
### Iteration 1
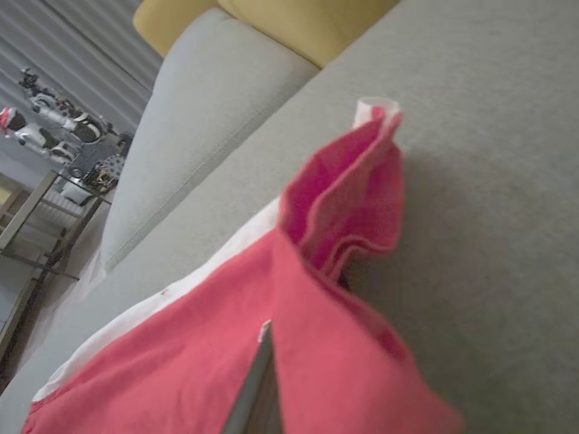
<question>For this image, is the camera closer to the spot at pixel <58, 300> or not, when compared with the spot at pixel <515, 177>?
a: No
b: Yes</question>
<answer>a</answer>
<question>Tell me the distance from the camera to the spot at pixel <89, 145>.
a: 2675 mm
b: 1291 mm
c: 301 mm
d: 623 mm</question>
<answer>a</answer>
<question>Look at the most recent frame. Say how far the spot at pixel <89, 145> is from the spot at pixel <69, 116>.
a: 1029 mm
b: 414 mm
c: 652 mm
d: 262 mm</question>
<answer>d</answer>
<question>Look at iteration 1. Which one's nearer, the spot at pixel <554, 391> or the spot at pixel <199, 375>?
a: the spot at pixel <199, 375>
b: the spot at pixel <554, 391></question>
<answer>b</answer>

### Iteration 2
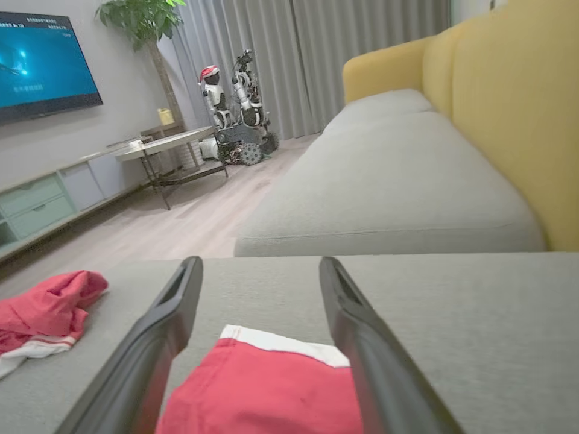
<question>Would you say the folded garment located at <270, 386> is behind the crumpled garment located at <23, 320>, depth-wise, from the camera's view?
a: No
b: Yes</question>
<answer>a</answer>
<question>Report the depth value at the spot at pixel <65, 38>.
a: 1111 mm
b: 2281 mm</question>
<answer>b</answer>
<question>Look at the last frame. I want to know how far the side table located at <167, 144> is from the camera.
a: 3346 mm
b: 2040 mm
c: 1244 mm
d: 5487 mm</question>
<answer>b</answer>
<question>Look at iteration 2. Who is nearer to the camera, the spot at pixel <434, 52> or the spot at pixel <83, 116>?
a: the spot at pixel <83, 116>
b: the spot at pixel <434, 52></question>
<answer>b</answer>
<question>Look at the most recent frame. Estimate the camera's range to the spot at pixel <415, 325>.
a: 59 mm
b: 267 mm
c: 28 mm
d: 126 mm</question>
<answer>b</answer>
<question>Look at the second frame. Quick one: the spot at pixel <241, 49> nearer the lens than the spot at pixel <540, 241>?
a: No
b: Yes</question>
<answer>a</answer>
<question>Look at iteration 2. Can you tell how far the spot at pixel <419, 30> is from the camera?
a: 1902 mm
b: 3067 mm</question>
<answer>b</answer>
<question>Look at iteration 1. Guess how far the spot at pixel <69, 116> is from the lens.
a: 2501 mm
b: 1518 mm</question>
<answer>a</answer>
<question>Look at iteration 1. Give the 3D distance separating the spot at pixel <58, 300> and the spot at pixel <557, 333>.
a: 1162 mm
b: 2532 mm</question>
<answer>b</answer>
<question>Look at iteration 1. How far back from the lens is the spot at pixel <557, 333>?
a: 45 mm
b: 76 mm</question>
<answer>b</answer>
